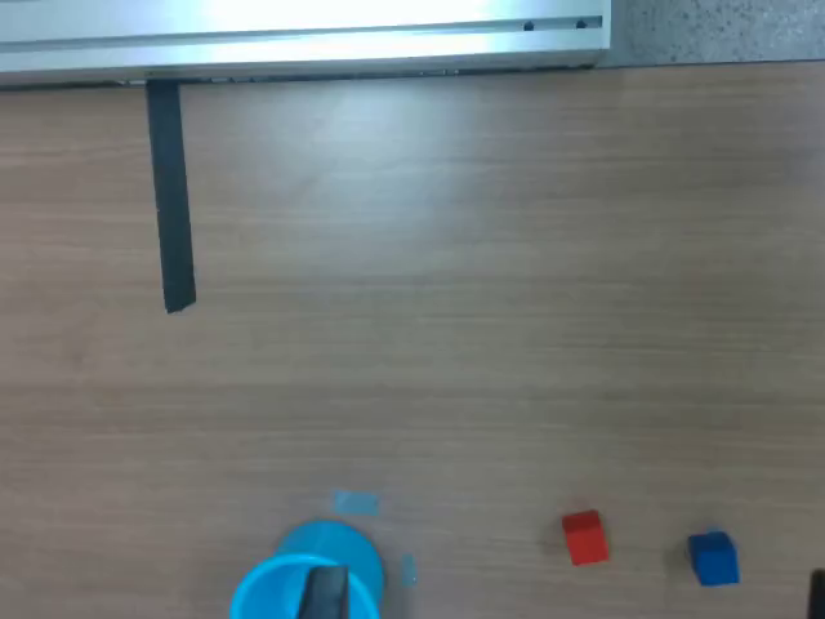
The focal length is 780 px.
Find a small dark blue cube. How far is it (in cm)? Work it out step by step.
Pixel: (714, 561)
Endpoints: (709, 532), (719, 585)
Span in pixels = √((719 − 709)² + (585 − 532)²) = 54 px
Actual span ≈ 3.5 cm
Depth = focal length × actual span ÷ span in pixels = 780 × 3.5 ÷ 54 = 50.6 cm
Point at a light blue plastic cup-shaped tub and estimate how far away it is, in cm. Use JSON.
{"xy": [271, 592], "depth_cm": 57.3}
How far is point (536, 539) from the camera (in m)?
0.566
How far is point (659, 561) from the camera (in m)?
0.558
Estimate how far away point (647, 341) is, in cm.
53.4
